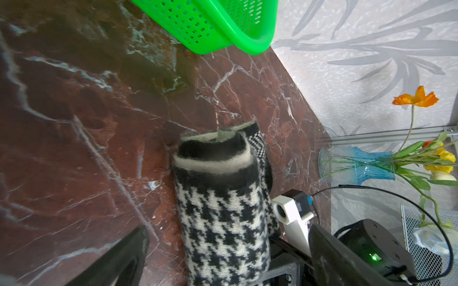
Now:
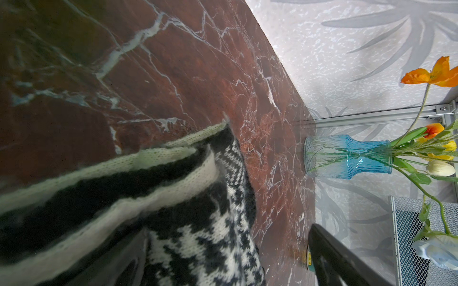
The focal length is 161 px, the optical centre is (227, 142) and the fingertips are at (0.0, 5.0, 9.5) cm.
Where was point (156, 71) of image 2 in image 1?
[231, 90]
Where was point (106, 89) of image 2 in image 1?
[215, 97]
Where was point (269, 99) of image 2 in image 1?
[288, 112]
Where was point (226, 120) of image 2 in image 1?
[254, 119]
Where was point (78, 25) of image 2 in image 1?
[209, 72]
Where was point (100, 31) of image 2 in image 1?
[214, 73]
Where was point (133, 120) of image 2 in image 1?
[222, 111]
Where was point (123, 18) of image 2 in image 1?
[221, 68]
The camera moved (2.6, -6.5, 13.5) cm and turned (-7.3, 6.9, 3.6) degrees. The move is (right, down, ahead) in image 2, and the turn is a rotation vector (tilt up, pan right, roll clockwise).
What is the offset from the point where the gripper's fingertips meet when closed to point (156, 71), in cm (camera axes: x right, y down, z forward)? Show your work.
Same point in image 1: (231, 90)
Lens distortion: small
Corrected for the turn = (231, 90) rotated by (7.3, -6.9, -3.6) degrees = (207, 66)
Parallax in x = 207 − 156 = 51 px
Pixels from centre = 207 − 227 = -20 px
Depth = (focal length × move right − pixels from centre × move ahead) ÷ parallax = (161 × 2.6 − (-20) × 13.5) ÷ 51 = (418.6 − (-270)) ÷ 51 = 688.6 ÷ 51 = 13.5 cm
Right of the camera ≈ -6.0 cm
Down from the camera ≈ -5.6 cm
Offset = (right, down, depth) − fingertips = (-6.0, -5.6, 13.5) − (0.0, 5.0, 9.5) = (-6.0, -10.6, 4.0) cm
Is that point where the fingertips would close? no
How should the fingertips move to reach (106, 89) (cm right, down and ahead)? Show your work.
Same point in image 1: (215, 97)
Lens distortion: small
Corrected for the turn = (215, 97) rotated by (7.3, -6.9, -3.6) degrees = (191, 74)
Parallax in x = 191 − 106 = 85 px
Pixels from centre = 191 − 227 = -36 px
Depth = (focal length × move right − pixels from centre × move ahead) ÷ parallax = (161 × 2.6 − (-36) × 13.5) ÷ 85 = (418.6 − (-486)) ÷ 85 = 904.6 ÷ 85 = 10.6 cm
Right of the camera ≈ -8.0 cm
Down from the camera ≈ -3.3 cm
Offset = (right, down, depth) − fingertips = (-8.0, -3.3, 10.6) − (0.0, 5.0, 9.5) = (-8.0, -8.3, 1.1) cm
Is that point where the fingertips would close? no
